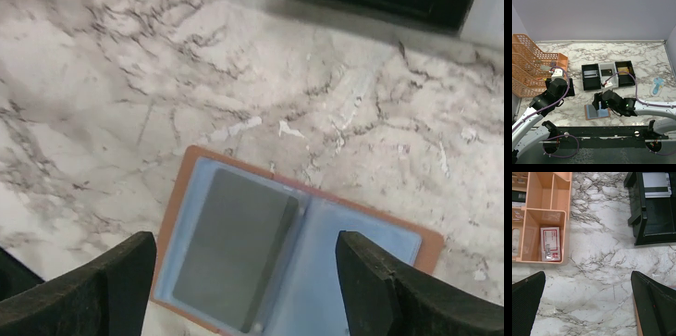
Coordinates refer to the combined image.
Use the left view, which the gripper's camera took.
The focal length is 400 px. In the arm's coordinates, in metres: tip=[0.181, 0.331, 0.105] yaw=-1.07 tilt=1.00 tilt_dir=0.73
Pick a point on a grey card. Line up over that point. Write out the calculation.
Grey card: at (230, 248)
Going straight down, the gripper lands at: (300, 234)
Offset right in the image ~ -0.045 m
Offset up in the image ~ -0.009 m
Image right, in the arm's axes = (cos(yaw), sin(yaw)) = (cos(-1.07), sin(-1.07)) = (0.480, -0.877)
Image up, in the arm's axes = (-sin(yaw), cos(yaw)) = (0.877, 0.480)
Move = offset right * image right + offset up * image up = -0.045 * (0.480, -0.877) + (-0.009) * (0.877, 0.480) = (-0.029, 0.035) m
Goal = tip + move = (0.181, 0.331) + (-0.029, 0.035) = (0.152, 0.366) m
Length of the move = sqrt((-0.029)**2 + 0.035**2) = 0.045 m
Lined up to begin with (within 0.02 m)? 0.045 >= 0.02, so no
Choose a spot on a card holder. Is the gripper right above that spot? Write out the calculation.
Card holder: at (313, 285)
Going straight down, the gripper lands at: (300, 234)
Offset right in the image ~ 0.007 m
Offset up in the image ~ -0.029 m
Image right, in the arm's axes = (cos(yaw), sin(yaw)) = (cos(-1.07), sin(-1.07)) = (0.480, -0.877)
Image up, in the arm's axes = (-sin(yaw), cos(yaw)) = (0.877, 0.480)
Move = offset right * image right + offset up * image up = 0.007 * (0.480, -0.877) + (-0.029) * (0.877, 0.480) = (-0.022, -0.020) m
Goal = tip + move = (0.181, 0.331) + (-0.022, -0.020) = (0.159, 0.311) m
Length of the move = sqrt((-0.022)**2 + (-0.020)**2) = 0.030 m
Lined up (within 0.02 m)? 0.030 >= 0.02, so no
